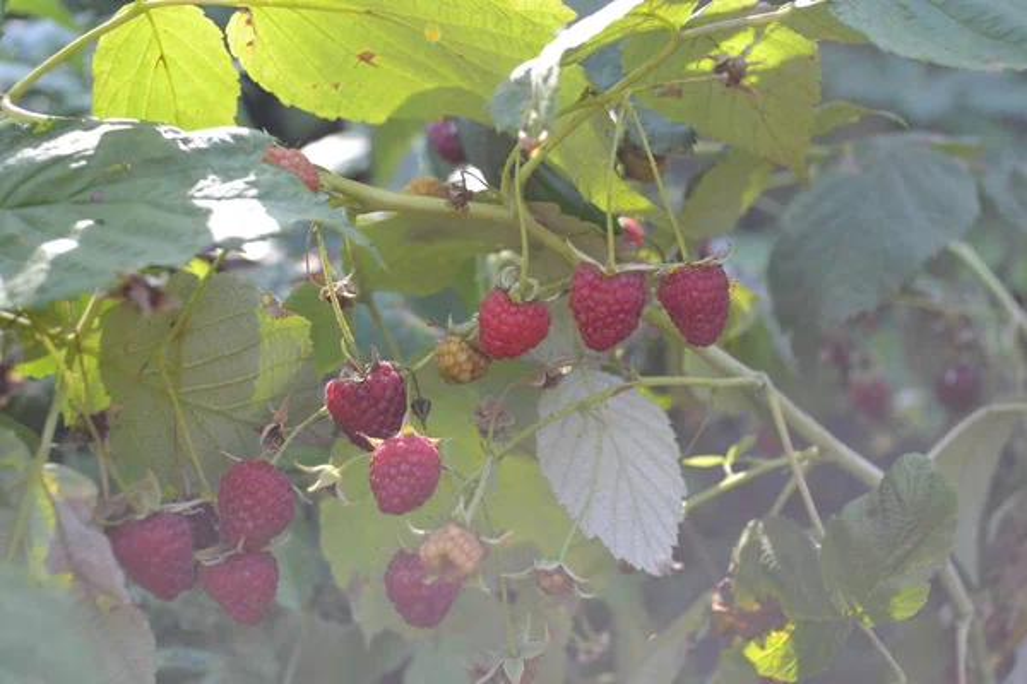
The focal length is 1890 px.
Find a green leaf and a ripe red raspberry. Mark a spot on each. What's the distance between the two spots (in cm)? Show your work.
Green leaf: at (202, 378), depth ≈ 45.7 cm
Ripe red raspberry: at (254, 503), depth ≈ 43.5 cm
Offset across the image ≈ 3.2 cm
Depth offset = 45.7 - 43.5 = 2.2 cm
Distance = √(offset across the image² + depth offset²) = √(3.2² + 2.2²) = 3.9 cm
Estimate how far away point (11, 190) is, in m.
0.41
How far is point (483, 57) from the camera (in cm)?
46.9
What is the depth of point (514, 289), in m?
0.45
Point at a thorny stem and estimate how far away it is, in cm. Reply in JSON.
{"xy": [610, 188], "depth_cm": 43.9}
